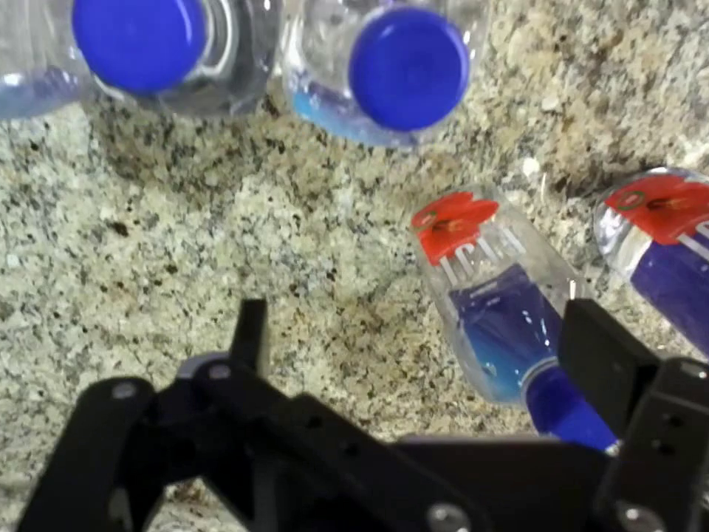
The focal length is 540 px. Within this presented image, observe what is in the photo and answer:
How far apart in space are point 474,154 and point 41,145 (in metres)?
0.259

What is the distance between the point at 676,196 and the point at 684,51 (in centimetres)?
8.5

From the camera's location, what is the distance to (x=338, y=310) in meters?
0.380

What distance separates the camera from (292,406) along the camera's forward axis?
0.095 meters

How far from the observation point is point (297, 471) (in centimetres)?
8.9

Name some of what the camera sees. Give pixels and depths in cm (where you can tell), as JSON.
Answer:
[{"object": "clear FIJI bottle", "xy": [484, 258]}, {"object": "bottle cap", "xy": [410, 71], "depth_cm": 13.3}]

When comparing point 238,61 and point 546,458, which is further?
point 238,61

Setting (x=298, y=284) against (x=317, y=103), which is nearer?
(x=317, y=103)

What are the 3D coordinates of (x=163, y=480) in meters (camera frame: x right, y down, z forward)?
(-0.040, 0.045, 0.111)

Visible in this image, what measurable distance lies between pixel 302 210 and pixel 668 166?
228 millimetres

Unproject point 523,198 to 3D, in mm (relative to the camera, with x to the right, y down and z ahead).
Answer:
(107, -43, 352)

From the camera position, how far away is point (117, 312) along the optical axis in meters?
0.365

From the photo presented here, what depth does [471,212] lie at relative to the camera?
301 mm

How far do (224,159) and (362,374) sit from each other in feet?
0.621

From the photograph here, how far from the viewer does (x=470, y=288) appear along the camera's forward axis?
253mm

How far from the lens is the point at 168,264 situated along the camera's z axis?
1.155 feet

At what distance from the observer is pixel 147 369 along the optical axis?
1.281 feet

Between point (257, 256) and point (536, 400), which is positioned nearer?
point (536, 400)
